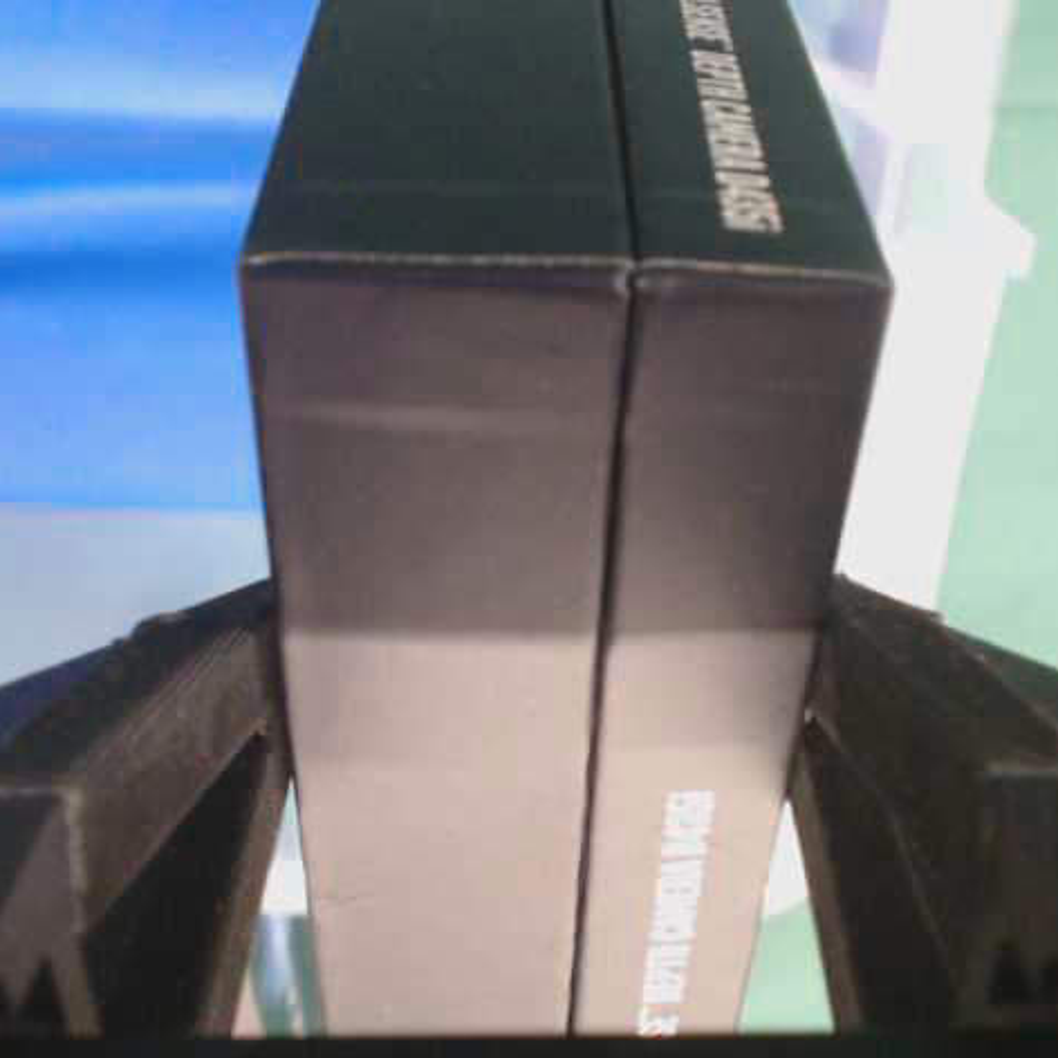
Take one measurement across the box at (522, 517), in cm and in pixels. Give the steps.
Real span ~ 4.9 cm
Edges: (267, 517), (841, 517)
Span in the image = 841 - 267 = 574 px
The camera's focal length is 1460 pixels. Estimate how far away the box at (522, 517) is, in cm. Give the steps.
Distance from the camera = focal length * real span / span in the image = 1460 * 4.9 / 574 = 12.5 cm
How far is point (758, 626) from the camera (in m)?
0.14
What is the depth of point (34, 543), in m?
0.38
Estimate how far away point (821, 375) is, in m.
0.12
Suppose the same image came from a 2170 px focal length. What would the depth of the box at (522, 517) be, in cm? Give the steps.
Distance from the camera = focal length * real span / span in the image = 2170 * 4.9 / 574 = 18.5 cm
